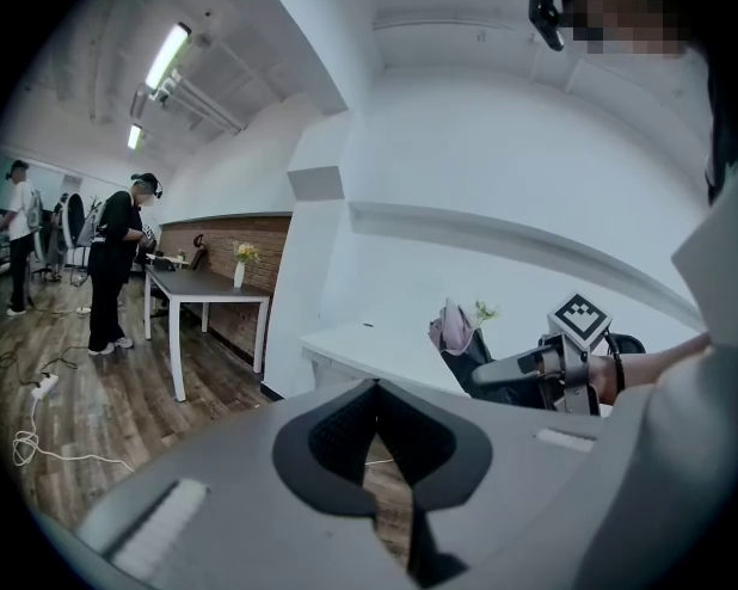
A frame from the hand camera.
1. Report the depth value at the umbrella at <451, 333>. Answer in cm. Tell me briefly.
Estimated at 21.8 centimetres.
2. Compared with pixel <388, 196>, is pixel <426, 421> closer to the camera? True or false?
True
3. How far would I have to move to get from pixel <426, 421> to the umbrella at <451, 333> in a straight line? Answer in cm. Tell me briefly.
The distance is about 17.3 centimetres.
